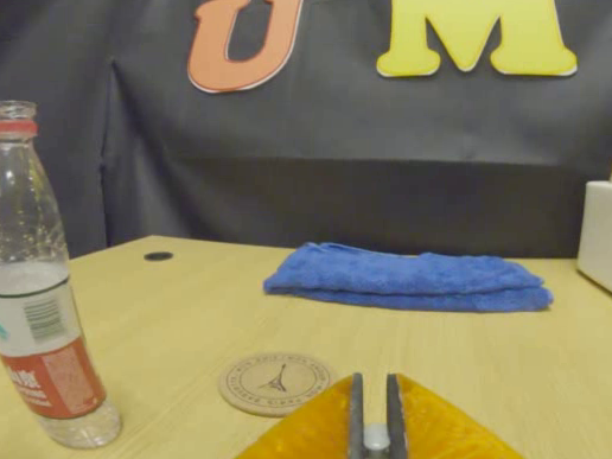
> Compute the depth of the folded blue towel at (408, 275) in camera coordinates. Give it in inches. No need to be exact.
18 inches
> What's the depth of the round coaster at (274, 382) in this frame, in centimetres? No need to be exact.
28 centimetres
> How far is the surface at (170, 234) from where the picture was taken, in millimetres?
899 millimetres
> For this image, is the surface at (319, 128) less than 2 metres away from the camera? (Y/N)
Y
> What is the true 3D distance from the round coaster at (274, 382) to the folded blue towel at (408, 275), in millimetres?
256 millimetres
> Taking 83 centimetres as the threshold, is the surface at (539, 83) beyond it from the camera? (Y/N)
N
